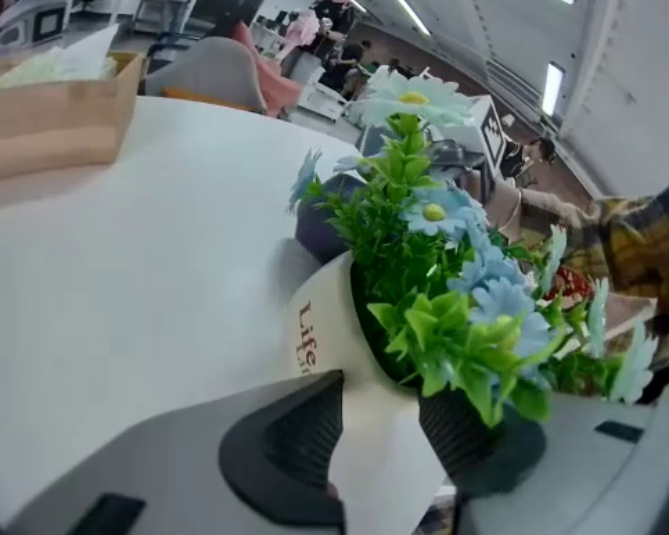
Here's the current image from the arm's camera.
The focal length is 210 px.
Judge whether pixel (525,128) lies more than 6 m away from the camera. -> No.
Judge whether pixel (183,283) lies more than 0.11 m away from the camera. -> Yes.
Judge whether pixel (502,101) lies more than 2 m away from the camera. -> Yes.
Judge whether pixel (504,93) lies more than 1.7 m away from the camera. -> Yes.
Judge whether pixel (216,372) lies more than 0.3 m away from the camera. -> No.
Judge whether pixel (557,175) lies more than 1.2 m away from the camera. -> Yes.
